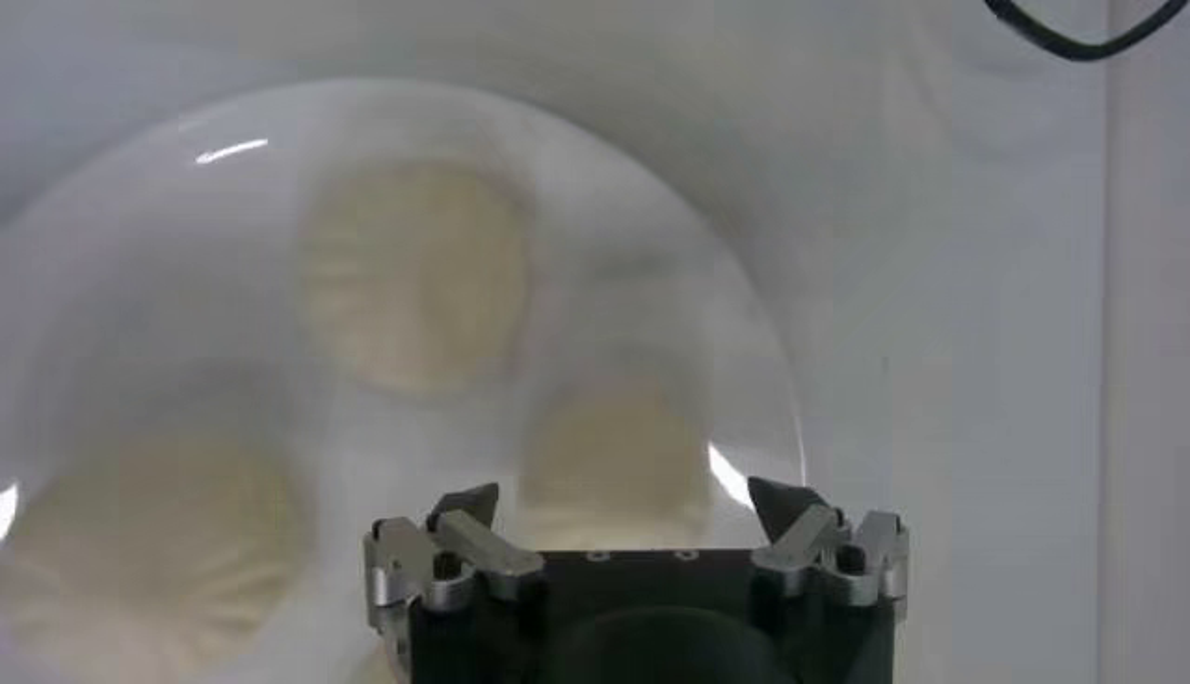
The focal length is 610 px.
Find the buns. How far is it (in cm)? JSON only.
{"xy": [409, 270], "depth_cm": 23.0}
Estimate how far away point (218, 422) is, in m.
0.215
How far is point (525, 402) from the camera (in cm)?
24.7
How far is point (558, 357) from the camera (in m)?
0.249
